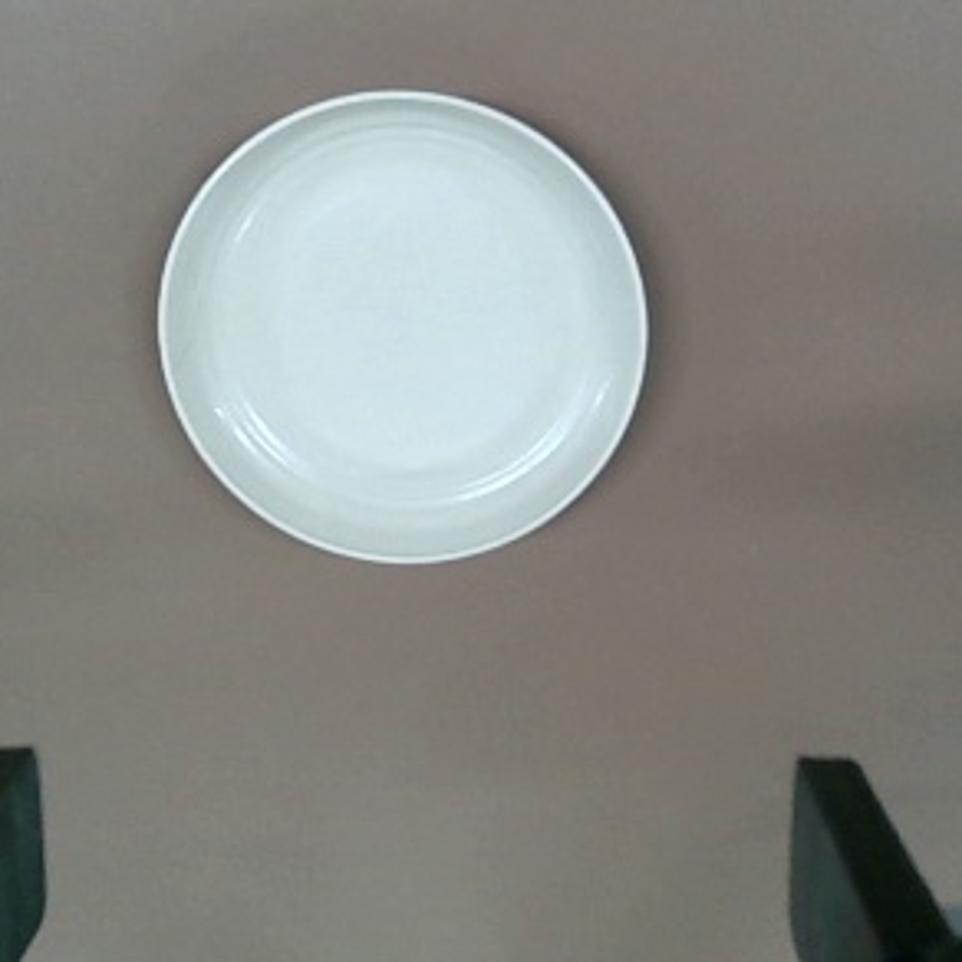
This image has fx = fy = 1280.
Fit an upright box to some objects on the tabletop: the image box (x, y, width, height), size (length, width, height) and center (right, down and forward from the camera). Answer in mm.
white plate: [158, 92, 491, 471], [194, 193, 17], [-32, -61, 529] mm

